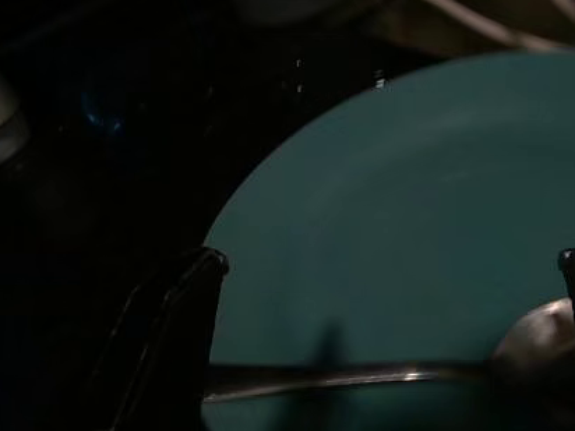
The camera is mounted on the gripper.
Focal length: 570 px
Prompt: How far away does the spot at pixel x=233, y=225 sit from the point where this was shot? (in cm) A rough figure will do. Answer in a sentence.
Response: The range from the camera to the spot at pixel x=233, y=225 is 23cm.

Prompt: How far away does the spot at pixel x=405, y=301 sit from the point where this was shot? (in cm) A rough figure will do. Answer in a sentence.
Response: The range from the camera to the spot at pixel x=405, y=301 is 19cm.

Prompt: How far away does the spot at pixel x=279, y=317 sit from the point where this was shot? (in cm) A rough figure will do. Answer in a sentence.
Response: The range from the camera to the spot at pixel x=279, y=317 is 20cm.

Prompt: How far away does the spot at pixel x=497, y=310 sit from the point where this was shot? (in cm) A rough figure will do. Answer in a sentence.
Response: The range from the camera to the spot at pixel x=497, y=310 is 17cm.

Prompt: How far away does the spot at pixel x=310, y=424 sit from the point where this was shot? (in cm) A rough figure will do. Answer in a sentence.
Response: The range from the camera to the spot at pixel x=310, y=424 is 15cm.

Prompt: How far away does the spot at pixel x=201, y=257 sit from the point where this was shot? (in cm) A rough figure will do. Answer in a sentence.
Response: The range from the camera to the spot at pixel x=201, y=257 is 10cm.

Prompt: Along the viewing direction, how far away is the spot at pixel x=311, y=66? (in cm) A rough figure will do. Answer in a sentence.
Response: The spot at pixel x=311, y=66 appears at a camera distance of 37cm.

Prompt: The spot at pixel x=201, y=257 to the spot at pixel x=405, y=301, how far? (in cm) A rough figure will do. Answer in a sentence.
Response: A string stretched from the spot at pixel x=201, y=257 to the spot at pixel x=405, y=301 would measure 10cm.

